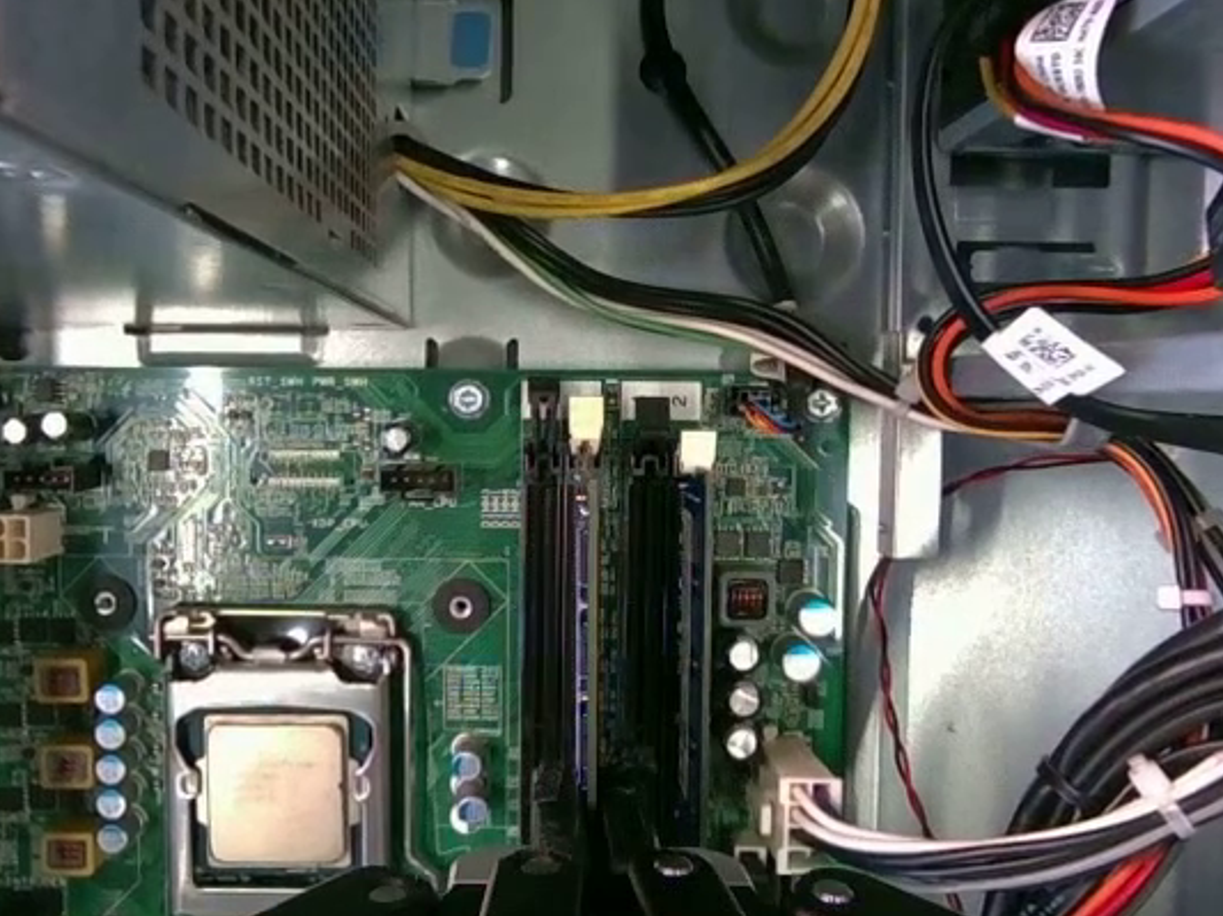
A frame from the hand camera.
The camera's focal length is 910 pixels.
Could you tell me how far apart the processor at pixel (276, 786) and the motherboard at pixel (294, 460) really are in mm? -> 67 mm
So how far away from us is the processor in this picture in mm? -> 187 mm
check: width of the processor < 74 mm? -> yes
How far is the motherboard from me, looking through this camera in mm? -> 190 mm
